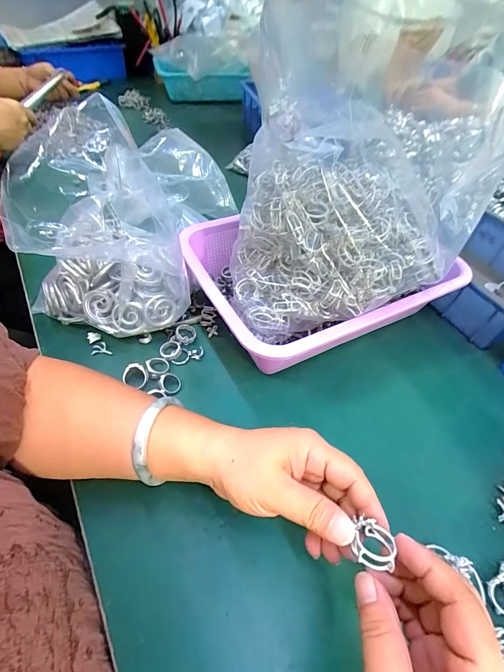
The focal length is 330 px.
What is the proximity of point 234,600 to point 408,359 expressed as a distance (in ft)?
1.000

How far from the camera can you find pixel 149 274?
1.179 ft

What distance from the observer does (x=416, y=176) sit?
0.689 meters

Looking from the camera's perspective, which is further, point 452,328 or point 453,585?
point 452,328

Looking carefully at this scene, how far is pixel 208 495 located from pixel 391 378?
237 millimetres

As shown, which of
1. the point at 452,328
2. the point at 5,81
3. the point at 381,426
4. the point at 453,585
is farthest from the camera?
the point at 5,81

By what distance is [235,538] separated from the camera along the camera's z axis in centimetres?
26.3

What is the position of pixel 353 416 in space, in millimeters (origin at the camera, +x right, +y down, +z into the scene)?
(107, 84, 346)

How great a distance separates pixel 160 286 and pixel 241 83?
762mm

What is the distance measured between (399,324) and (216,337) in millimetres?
237

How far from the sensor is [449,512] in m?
0.288

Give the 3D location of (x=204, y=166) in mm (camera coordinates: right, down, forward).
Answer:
(-77, -276, 535)

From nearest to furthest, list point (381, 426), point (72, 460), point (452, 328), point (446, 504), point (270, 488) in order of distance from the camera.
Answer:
point (270, 488)
point (72, 460)
point (446, 504)
point (381, 426)
point (452, 328)

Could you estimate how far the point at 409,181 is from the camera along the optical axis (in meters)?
0.694

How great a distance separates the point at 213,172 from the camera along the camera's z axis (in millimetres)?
524

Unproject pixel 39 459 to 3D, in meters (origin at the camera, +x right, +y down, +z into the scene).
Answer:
(-0.161, 0.093, 0.249)

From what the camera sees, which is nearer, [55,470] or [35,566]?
[35,566]

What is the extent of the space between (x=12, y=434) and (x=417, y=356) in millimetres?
407

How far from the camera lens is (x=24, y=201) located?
0.260 m

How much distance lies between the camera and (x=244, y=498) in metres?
0.216

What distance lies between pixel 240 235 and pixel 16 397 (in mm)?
239

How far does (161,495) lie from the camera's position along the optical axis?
0.276 meters
